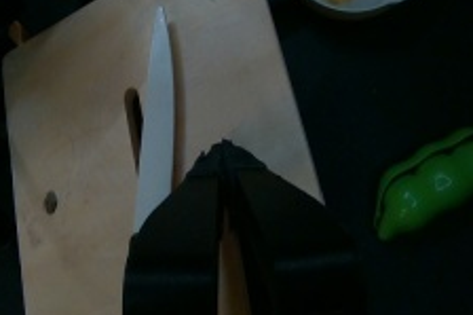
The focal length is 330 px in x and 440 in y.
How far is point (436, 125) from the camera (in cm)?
21.5
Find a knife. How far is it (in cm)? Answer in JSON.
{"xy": [155, 180], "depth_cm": 14.5}
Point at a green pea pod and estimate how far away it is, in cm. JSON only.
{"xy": [442, 176], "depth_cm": 18.7}
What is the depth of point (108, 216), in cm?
15.5
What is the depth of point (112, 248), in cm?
15.3
